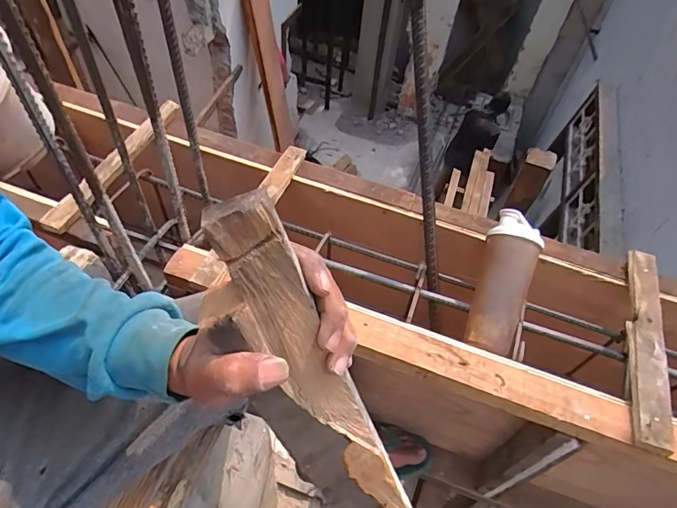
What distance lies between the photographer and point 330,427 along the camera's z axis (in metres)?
0.305

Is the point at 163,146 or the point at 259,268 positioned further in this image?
the point at 163,146

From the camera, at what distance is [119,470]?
43.3 centimetres

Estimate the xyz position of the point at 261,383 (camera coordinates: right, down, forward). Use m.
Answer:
(-0.042, 0.071, 0.246)

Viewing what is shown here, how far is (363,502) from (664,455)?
410 mm

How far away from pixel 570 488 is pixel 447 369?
0.479 meters

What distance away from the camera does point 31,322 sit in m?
0.329

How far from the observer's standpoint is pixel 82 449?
0.420m

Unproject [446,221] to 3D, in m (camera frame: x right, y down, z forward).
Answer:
(0.182, -0.055, 0.766)

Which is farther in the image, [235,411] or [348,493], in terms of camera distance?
[235,411]

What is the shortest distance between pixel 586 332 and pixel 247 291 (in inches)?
25.93

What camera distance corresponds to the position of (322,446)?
0.316m

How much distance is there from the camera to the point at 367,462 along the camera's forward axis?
342mm

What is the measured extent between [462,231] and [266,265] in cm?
57.1

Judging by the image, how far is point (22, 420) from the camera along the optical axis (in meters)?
0.404

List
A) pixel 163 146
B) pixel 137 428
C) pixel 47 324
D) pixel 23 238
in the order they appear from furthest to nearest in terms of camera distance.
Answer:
pixel 163 146, pixel 137 428, pixel 23 238, pixel 47 324

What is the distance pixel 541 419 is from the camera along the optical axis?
573 mm

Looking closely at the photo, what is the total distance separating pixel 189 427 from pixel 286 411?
243 mm

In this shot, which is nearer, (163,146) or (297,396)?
(297,396)

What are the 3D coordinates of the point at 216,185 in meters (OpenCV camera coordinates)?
(-0.222, -0.124, 0.831)

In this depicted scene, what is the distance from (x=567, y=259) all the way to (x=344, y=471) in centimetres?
56.2

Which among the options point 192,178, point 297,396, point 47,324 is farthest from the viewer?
point 192,178

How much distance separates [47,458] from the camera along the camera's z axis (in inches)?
15.95
